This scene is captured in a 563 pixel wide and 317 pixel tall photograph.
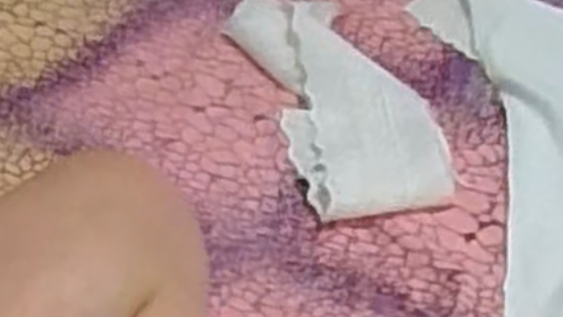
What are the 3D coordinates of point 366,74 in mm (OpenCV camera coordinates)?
(67, -67, 783)

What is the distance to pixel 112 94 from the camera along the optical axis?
0.78 meters

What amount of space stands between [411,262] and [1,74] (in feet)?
1.23

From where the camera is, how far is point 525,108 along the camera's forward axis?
0.79 m

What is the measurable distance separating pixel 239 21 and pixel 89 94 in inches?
5.95

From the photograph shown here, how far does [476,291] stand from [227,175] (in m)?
0.20

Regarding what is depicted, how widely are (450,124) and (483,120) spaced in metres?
0.03

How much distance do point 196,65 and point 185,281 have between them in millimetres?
339

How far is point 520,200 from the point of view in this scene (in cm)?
71.7

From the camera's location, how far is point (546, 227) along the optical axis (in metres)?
0.70

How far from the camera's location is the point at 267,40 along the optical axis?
2.676 feet

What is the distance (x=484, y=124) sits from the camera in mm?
780

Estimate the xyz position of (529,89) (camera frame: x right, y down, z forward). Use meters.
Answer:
(0.195, -0.055, 0.796)

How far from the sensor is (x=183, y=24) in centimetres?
85.4

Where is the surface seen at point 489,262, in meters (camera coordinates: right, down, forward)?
(0.139, 0.070, 0.678)

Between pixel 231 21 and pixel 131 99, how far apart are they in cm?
12.6

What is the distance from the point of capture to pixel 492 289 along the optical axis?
657mm

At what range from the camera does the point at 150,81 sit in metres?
0.79
